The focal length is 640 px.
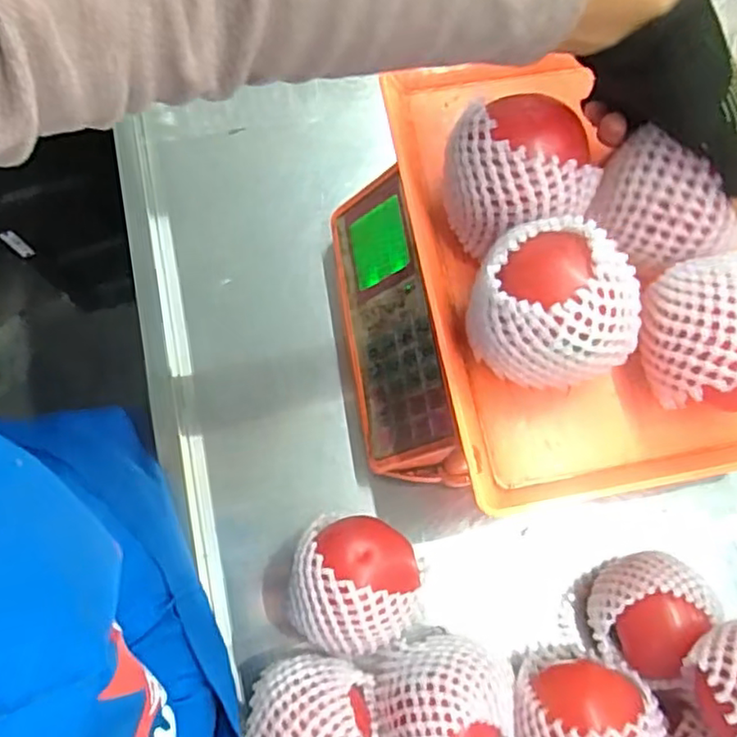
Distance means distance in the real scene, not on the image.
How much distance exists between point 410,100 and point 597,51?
0.154 meters

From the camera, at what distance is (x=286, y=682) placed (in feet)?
1.254

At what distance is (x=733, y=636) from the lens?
343mm

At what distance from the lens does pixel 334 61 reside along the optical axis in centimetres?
26.6

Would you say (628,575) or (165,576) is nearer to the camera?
(165,576)

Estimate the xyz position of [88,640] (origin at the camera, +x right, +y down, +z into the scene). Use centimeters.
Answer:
(-9.8, 9.6, 22.4)

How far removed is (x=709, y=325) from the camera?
12.33 inches

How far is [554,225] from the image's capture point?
1.051 ft

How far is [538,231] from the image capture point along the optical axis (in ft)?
1.057

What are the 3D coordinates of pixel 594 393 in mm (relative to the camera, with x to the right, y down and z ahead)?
(132, 15, 368)

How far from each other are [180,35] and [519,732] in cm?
39.7

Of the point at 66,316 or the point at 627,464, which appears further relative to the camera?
the point at 66,316

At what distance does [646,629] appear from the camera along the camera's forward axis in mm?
385

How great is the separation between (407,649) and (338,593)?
0.205 ft

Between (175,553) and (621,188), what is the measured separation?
1.079 ft

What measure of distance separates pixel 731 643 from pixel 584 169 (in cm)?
27.0

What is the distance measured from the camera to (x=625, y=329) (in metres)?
0.311

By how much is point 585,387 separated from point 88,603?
0.276 m

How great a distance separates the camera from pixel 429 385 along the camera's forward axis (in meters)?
0.417

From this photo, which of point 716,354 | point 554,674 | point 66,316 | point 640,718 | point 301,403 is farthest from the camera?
point 66,316

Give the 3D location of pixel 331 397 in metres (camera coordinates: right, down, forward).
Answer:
(-0.045, 0.036, 0.792)

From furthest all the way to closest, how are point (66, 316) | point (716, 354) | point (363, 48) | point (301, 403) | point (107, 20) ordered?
point (66, 316), point (301, 403), point (716, 354), point (363, 48), point (107, 20)

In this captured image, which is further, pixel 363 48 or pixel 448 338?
pixel 448 338
